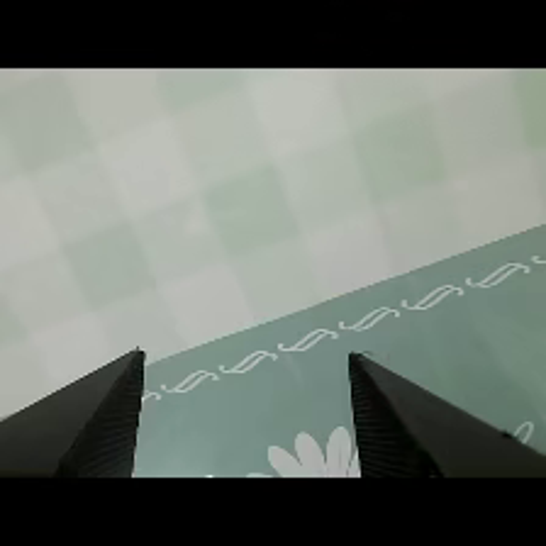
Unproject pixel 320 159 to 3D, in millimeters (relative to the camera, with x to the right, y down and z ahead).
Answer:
(33, -61, 292)

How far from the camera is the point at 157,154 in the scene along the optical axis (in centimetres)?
29.2

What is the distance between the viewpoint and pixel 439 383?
1.075ft

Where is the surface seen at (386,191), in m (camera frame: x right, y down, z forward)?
(0.067, -0.046, 0.296)

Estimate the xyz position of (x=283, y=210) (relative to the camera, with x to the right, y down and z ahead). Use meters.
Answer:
(0.015, -0.037, 0.300)

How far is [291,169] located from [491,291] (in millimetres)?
125

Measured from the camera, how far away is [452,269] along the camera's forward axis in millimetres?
307

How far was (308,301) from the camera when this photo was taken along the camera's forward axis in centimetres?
31.4

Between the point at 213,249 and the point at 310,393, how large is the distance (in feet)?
0.33

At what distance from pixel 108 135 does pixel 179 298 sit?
91mm

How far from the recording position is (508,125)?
28.5 centimetres

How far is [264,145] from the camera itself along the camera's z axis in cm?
29.0

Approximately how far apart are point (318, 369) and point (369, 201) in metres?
0.10

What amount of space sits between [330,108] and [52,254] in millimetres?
161

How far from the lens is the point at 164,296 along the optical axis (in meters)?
0.32

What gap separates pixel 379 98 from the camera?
28.2 centimetres

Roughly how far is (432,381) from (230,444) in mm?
121

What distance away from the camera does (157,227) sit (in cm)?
30.3
